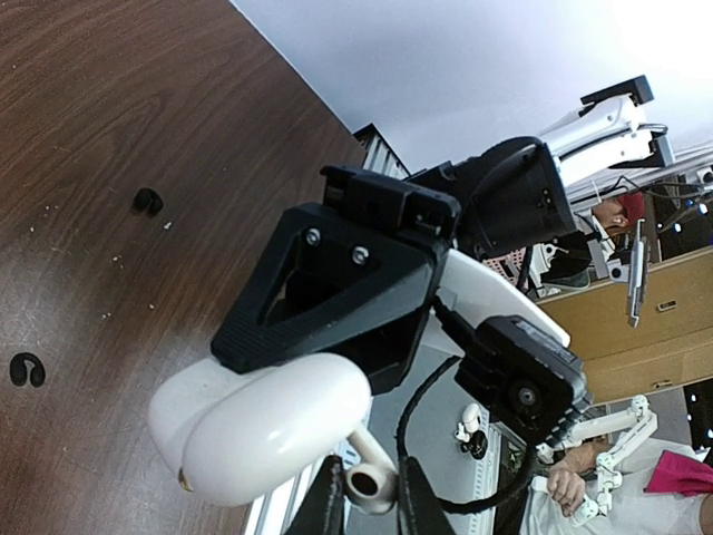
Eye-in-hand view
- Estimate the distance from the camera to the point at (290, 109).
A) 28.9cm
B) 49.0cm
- B) 49.0cm
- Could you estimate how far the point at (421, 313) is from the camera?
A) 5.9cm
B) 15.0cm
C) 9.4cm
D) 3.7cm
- B) 15.0cm
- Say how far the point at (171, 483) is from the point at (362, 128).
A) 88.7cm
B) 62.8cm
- B) 62.8cm
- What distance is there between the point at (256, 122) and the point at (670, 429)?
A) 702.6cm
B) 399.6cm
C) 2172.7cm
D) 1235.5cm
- B) 399.6cm
